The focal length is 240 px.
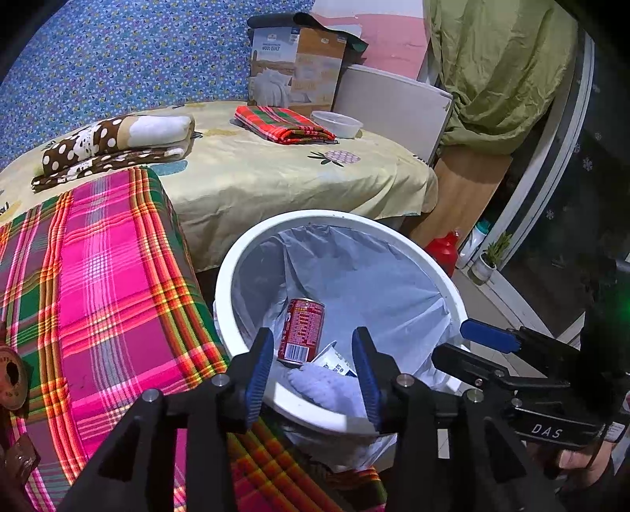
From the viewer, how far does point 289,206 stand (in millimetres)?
535

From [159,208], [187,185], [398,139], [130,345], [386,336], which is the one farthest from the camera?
[398,139]

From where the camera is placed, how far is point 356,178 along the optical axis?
2.062 ft

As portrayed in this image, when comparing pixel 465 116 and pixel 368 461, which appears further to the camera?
pixel 465 116

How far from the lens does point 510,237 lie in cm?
80.5

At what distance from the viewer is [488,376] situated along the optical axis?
100 millimetres

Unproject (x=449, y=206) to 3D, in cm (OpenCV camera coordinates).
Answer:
(59.4, -28.1, 90.4)

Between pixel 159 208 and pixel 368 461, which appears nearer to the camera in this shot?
pixel 368 461

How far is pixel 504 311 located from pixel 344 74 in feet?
4.666

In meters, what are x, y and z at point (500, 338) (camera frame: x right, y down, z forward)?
(0.158, 0.056, 0.152)

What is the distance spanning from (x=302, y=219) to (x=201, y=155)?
0.435 meters

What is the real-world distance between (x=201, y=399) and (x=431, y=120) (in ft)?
3.588

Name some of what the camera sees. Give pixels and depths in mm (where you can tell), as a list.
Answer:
- clear plastic tub (336,123)
- crumpled white tissue (327,388)
- folded brown polka-dot blanket (118,142)
- pale translucent bag (378,276): 308 mm
- yellow sheet (275,177): 508 mm
- folded red plaid cloth (283,124): 686 mm

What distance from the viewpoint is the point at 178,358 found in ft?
0.445

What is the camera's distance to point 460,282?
92.4cm

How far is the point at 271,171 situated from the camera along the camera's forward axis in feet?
1.699

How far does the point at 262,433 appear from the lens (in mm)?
118

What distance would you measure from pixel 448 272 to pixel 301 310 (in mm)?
822
